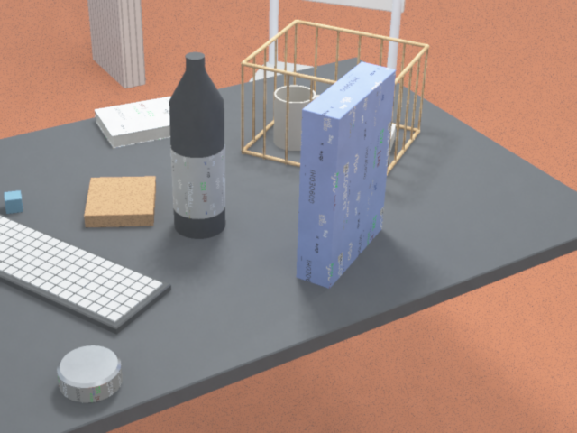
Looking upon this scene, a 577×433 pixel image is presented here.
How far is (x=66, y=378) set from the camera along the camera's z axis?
1294mm

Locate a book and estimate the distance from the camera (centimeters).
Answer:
(134, 122), 194.1 centimeters

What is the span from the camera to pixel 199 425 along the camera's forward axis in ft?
7.821

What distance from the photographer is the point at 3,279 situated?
1518mm

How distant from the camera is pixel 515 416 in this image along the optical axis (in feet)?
7.995

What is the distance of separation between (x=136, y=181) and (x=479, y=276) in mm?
624

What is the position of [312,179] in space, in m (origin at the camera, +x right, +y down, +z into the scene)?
(0.035, -0.055, 1.448)

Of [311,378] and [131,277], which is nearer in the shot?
[131,277]

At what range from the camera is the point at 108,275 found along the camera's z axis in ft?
4.990

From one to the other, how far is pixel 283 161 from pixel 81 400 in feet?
2.346

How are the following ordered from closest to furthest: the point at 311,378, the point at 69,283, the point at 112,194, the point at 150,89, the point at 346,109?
the point at 346,109
the point at 69,283
the point at 112,194
the point at 311,378
the point at 150,89

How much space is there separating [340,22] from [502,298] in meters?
2.198

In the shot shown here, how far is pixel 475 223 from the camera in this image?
1.707 m

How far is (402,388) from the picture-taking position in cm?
251.3

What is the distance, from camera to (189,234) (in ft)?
5.387

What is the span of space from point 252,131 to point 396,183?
308 mm

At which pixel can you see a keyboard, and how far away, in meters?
(75,277), 1.515 meters

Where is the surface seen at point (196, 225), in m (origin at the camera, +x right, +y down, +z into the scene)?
(-0.152, 0.014, 1.629)
